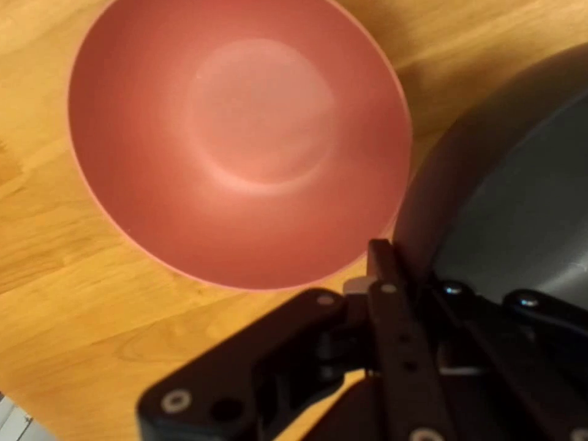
Guess how far the spot at pixel (x=285, y=218) is from the lens. (in inches) Round it.
Answer: 11 in.
Do you think the spot at pixel (x=487, y=244) or the spot at pixel (x=481, y=346) is closer to the camera?
Answer: The spot at pixel (x=481, y=346).
Estimate the distance from the camera to the spot at pixel (x=105, y=244). (in inches) Round it.
Answer: 14 in.
Does the gap between the lens and the spot at pixel (x=41, y=387) exceed 10 in? Write 1 for yes and 0 for no.
Answer: 1
Depth of the spot at pixel (x=149, y=286) from the viewer (inches)? Round it.
Answer: 14 in.
